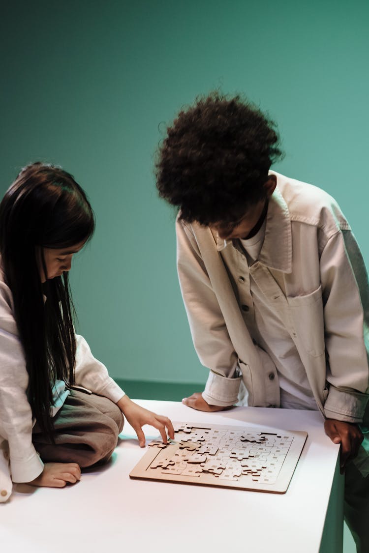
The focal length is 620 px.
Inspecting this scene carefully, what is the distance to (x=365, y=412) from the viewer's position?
4.52 feet

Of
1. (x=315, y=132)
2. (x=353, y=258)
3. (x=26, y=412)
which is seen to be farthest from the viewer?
(x=315, y=132)

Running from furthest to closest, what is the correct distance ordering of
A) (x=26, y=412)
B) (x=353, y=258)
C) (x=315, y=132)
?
(x=315, y=132) > (x=353, y=258) > (x=26, y=412)

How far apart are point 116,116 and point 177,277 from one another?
0.83m

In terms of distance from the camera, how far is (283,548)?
34.0 inches

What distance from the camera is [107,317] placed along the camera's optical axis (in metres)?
3.20

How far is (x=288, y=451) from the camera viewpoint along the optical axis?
1170 millimetres

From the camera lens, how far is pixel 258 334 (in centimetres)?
144

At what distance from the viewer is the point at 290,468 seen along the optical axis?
1.09 m

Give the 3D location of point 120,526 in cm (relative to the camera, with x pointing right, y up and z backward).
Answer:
(-10, -38, -94)

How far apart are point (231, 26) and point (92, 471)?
216 centimetres

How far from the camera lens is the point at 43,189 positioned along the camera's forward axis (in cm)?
105

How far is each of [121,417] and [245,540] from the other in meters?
0.44

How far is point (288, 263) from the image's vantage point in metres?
1.27

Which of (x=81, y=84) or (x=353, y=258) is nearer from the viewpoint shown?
(x=353, y=258)

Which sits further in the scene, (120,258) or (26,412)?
(120,258)

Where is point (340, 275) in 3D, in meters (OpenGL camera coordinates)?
(0.31, 0.00, -1.23)

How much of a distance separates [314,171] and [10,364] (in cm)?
201

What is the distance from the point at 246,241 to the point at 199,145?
0.95 feet

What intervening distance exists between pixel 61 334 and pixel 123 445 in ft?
0.84

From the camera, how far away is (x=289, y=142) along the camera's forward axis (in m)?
2.74

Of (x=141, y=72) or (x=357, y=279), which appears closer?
(x=357, y=279)

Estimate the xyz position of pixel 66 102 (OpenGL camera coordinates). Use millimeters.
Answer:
(-570, 843, -3002)
